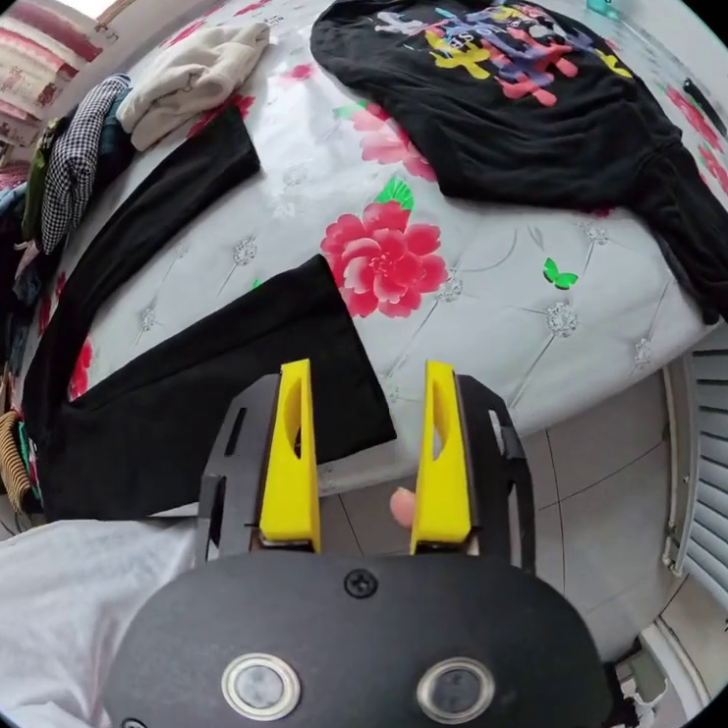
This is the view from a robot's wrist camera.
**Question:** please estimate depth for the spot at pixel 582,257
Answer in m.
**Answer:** 0.243m

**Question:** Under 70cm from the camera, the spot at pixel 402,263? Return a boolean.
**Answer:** True

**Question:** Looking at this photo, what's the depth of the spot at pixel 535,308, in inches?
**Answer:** 10.0in

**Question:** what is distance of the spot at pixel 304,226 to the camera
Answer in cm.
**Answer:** 31.3cm

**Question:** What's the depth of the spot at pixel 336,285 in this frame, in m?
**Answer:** 0.302m

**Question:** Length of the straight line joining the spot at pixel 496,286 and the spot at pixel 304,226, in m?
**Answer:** 0.234m

